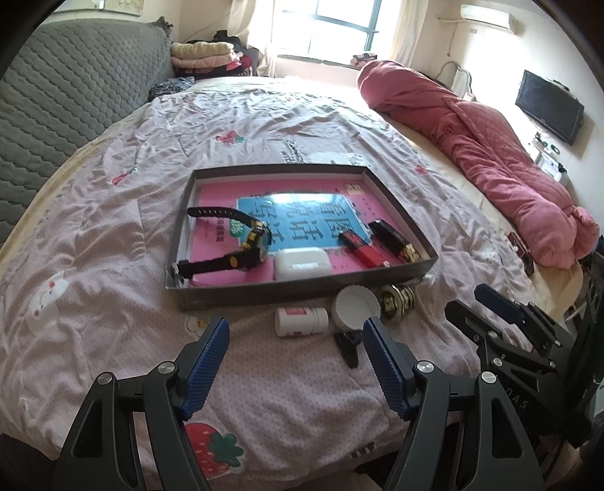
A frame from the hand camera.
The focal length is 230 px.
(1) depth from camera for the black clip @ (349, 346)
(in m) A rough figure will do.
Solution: Approximately 0.20 meters.
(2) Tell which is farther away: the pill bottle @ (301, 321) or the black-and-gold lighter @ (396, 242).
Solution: The black-and-gold lighter, it's more distant.
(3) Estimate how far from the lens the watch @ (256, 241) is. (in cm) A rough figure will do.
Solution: Maybe 23 centimeters.
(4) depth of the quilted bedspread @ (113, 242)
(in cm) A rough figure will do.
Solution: Around 24 centimeters.
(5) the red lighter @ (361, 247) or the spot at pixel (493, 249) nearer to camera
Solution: the red lighter @ (361, 247)
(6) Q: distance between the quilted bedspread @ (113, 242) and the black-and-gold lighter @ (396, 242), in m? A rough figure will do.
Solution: approx 0.38 meters
